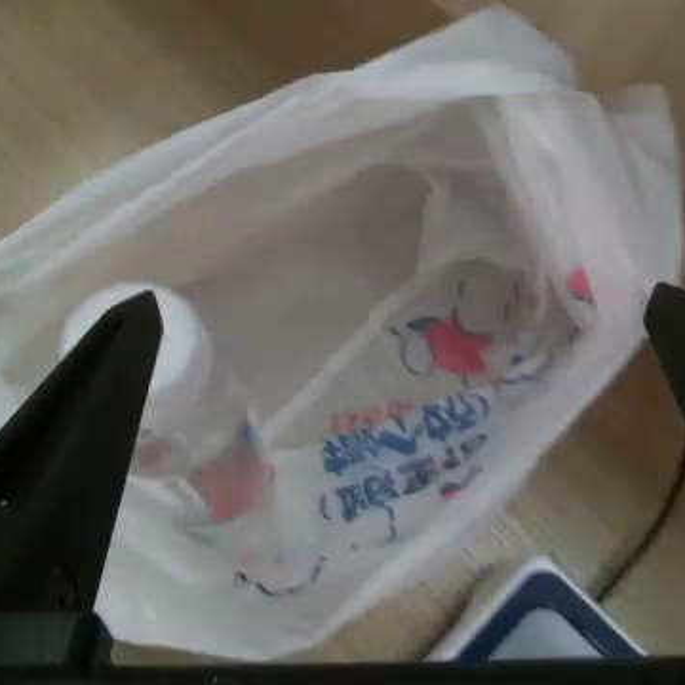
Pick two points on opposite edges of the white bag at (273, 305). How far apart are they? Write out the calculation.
Actual size ≈ 21.5 cm
Edge pixels: (159, 143), (446, 551)
Size in the image = √((446 − 159)² + (551 − 143)²) = 499 px
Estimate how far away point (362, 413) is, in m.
0.36
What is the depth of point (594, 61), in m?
0.41
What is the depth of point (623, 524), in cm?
33.6
